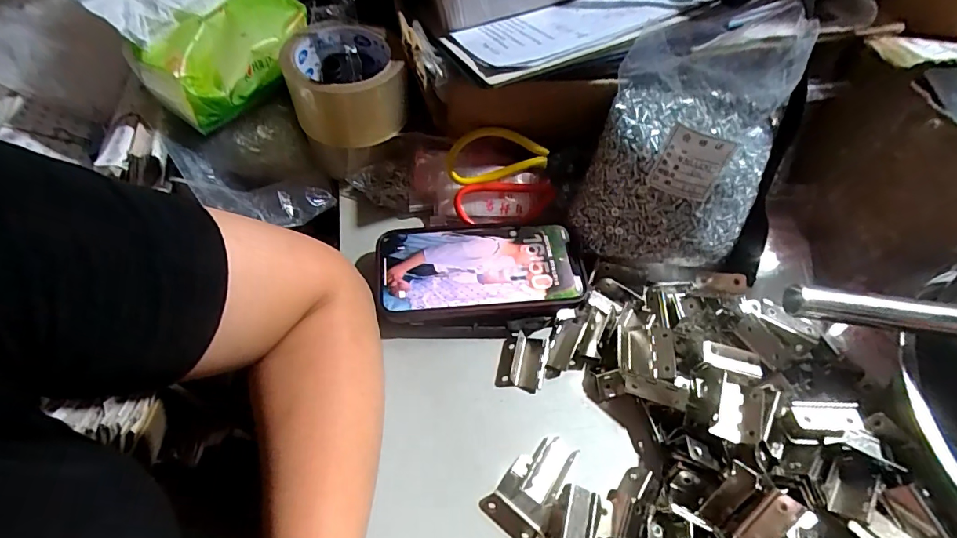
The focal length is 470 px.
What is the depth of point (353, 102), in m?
0.36
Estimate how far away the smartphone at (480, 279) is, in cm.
36.9
